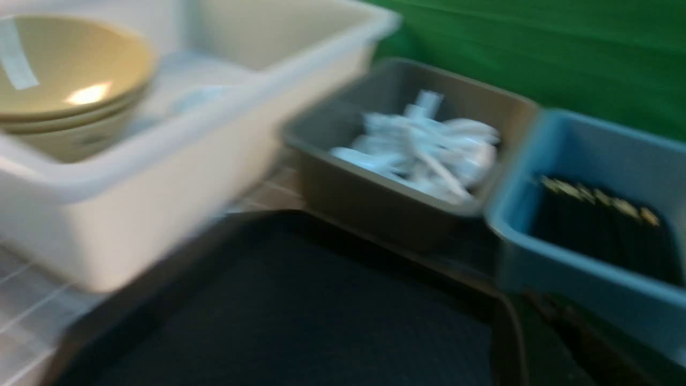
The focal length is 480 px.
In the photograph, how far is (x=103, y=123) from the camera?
43.7cm

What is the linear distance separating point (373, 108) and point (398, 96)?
64mm

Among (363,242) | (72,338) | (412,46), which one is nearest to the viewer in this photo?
(72,338)

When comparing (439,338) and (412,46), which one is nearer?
(439,338)

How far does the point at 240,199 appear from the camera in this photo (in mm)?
532

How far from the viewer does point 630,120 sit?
57.8cm

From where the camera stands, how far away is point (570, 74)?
23.12 inches

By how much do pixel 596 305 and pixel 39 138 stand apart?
1.570ft

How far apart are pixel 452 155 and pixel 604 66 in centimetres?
20.9

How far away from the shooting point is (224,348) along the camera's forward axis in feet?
1.246

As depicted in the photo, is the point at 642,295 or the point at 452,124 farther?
the point at 452,124

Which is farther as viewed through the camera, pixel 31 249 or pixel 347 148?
pixel 347 148

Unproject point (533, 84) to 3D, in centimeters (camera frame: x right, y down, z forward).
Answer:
(24.1, -14.3, 61.5)

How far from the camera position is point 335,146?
561 millimetres

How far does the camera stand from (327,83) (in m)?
0.532

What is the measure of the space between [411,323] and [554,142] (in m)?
0.304

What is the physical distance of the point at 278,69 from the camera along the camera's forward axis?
17.56 inches

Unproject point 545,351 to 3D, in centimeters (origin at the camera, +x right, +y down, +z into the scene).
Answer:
(3.8, 2.9, 9.1)

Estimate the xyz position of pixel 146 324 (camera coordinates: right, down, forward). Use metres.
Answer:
(-0.151, 0.097, 0.377)

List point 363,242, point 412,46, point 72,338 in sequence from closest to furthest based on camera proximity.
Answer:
point 72,338, point 363,242, point 412,46

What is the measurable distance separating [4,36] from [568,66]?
0.611 metres

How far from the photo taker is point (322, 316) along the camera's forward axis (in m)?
0.411

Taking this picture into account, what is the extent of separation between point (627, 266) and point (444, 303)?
18.9 centimetres
